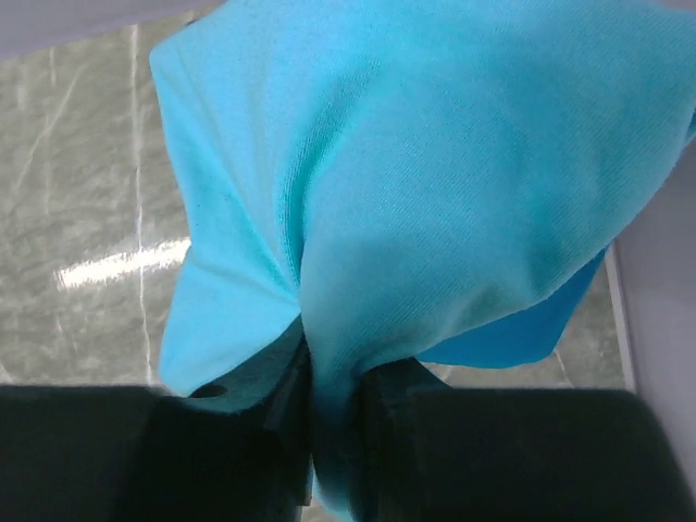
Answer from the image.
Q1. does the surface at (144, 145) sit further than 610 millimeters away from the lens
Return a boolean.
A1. False

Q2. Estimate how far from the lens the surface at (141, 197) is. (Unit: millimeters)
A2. The depth is 348 millimeters.

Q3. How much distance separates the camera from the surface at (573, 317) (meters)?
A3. Depth: 0.356 meters.

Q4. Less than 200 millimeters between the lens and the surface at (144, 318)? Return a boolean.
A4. False

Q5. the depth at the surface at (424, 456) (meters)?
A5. It's about 0.036 meters away.

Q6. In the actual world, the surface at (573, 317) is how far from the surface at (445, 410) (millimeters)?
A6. It's about 369 millimeters.

